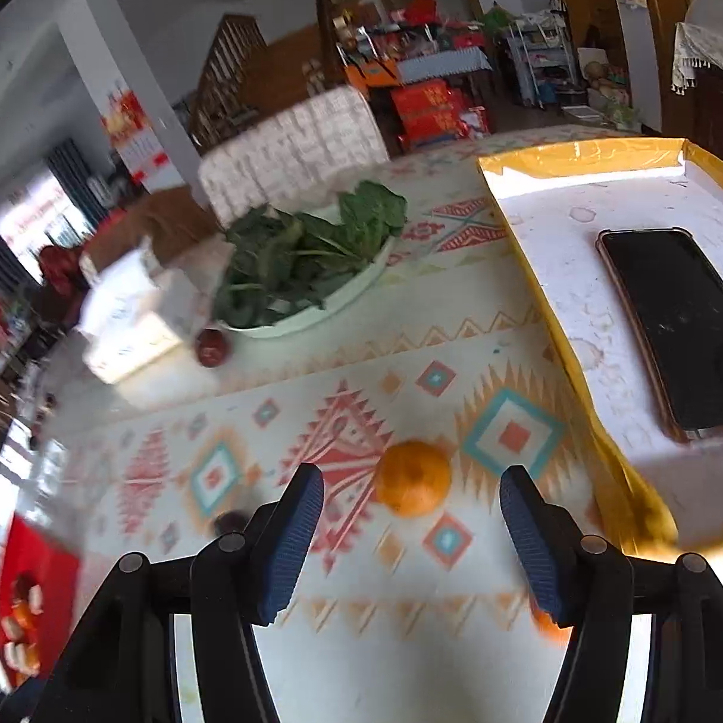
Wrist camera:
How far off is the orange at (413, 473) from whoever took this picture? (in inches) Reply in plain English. Measured from the camera, the orange at (413, 473) is 5.5 in away.
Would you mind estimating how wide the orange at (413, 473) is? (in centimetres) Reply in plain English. The width of the orange at (413, 473) is 3.1 cm.
